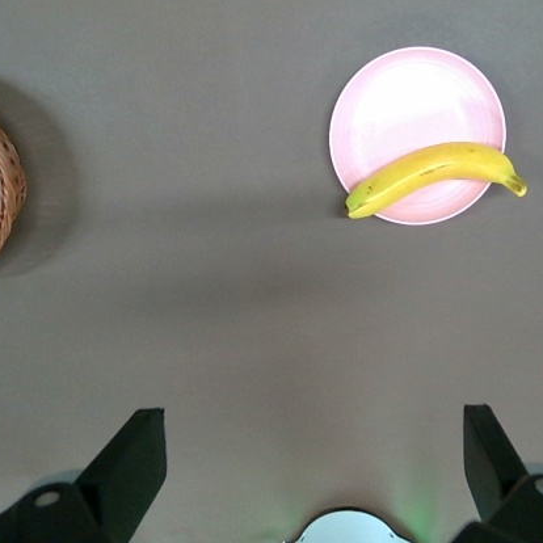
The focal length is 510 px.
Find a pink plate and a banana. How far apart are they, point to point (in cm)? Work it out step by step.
Pink plate: at (416, 97), depth ≈ 57.6 cm
Banana: at (457, 159), depth ≈ 55.0 cm
Difference in the image plane ≈ 8.4 cm
Depth difference = 57.6 - 55.0 = 2.6 cm
Total distance = sqrt(difference in the image plane^2 + depth difference^2) = sqrt(8.4^2 + 2.6^2) = 8.8 cm
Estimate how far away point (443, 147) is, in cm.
56.3
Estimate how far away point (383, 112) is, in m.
0.581
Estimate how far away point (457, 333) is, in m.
0.644
